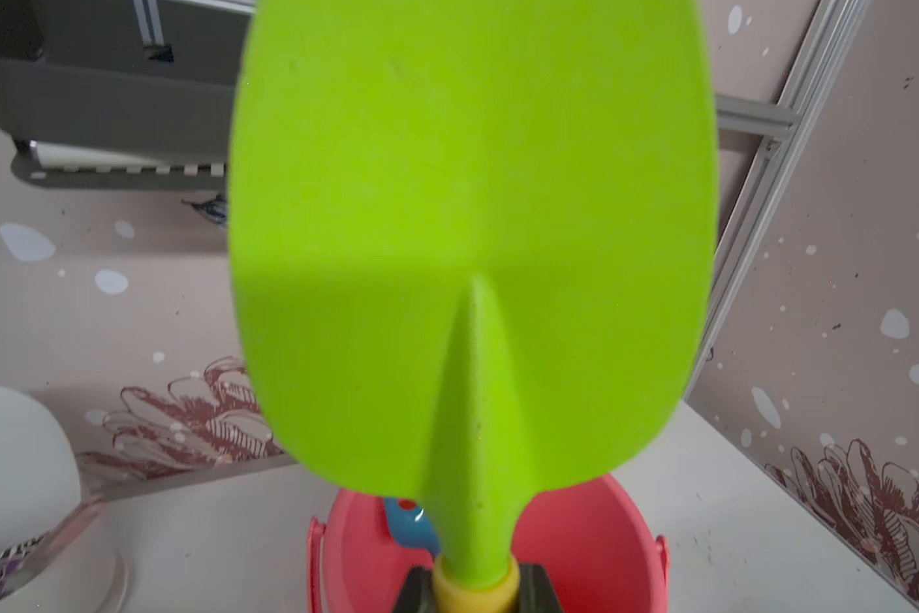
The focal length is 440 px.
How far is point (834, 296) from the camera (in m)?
0.607
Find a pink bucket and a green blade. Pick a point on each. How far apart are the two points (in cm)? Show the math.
Pink bucket: pixel (585, 568), depth ≈ 34.0 cm
Green blade: pixel (476, 185), depth ≈ 5.6 cm
Offset across the image ≈ 20.4 cm
Depth offset = 34.0 - 5.6 = 28.4 cm
Straight-line distance = sqrt(offset across the image^2 + depth offset^2) = sqrt(20.4^2 + 28.4^2) = 35.0 cm
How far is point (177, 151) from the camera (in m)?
0.244
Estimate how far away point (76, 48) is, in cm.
28.2
